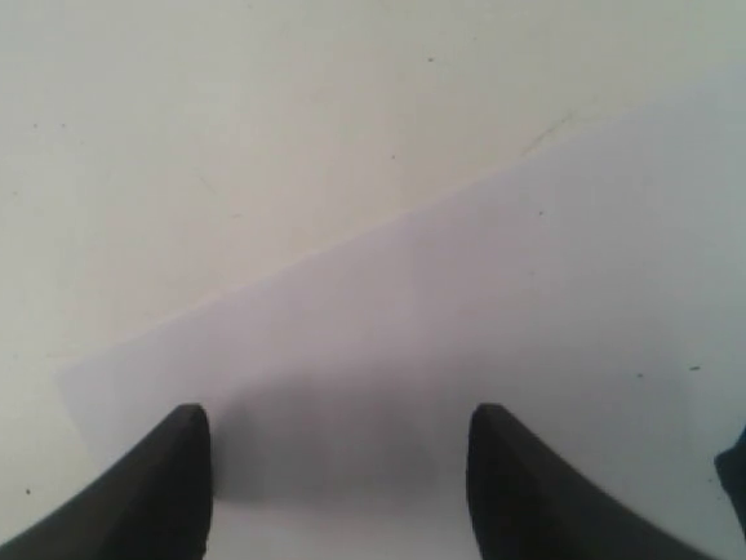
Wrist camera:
- Along the gripper's pointing direction, would the white paper sheet seen at (563, 290) lie beyond a 0.05 m advance?
(1) No
(2) Yes
- (1)
- How far to the left or right of where the gripper is pointing is the white paper sheet seen at (563, 290)?
(1) 0.05 m left
(2) 0.05 m right
- (2)
